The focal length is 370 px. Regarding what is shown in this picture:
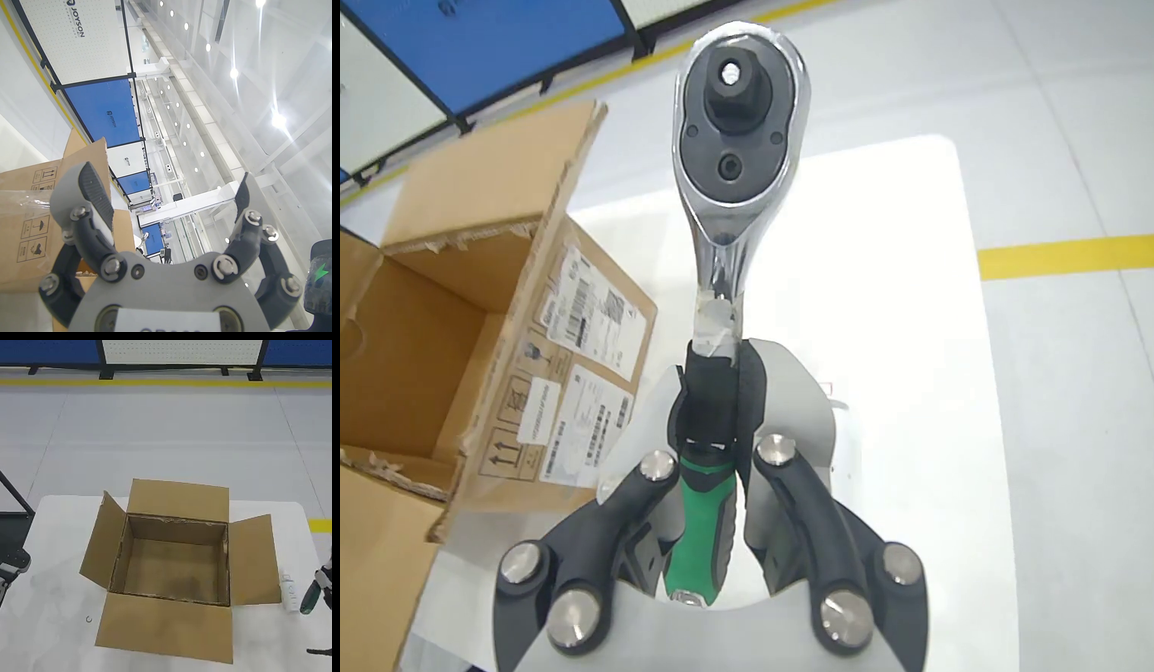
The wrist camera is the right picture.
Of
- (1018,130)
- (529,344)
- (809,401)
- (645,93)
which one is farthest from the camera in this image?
(645,93)

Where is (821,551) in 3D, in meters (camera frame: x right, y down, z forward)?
(0.013, 0.039, 0.066)

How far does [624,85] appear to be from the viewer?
6.471 ft

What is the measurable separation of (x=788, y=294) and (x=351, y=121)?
11.979 feet

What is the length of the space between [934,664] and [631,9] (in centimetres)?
267.5

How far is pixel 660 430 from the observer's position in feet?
0.31

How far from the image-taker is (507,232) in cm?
32.4

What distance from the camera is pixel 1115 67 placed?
112.9 cm

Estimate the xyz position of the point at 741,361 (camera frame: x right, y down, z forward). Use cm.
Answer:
(-0.2, 0.8, 11.6)

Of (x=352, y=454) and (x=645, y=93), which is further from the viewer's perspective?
(x=645, y=93)

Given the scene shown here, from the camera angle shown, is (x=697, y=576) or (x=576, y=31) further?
(x=576, y=31)

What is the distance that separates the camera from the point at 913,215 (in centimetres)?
37.2

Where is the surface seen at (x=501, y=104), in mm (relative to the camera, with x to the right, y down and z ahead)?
(-1640, -1549, 2313)

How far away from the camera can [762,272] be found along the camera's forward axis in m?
0.40

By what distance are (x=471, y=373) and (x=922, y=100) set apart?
5.172 ft

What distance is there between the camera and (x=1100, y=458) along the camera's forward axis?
73.4 cm

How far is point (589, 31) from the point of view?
1.95 m

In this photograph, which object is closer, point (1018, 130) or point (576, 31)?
point (1018, 130)

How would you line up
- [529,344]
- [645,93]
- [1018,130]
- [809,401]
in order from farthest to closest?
[645,93]
[1018,130]
[529,344]
[809,401]

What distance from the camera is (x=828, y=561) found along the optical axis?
64 mm

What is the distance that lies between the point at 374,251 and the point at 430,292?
0.243 ft

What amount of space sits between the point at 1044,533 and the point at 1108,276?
64.8 centimetres

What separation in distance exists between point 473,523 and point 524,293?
1.046 ft
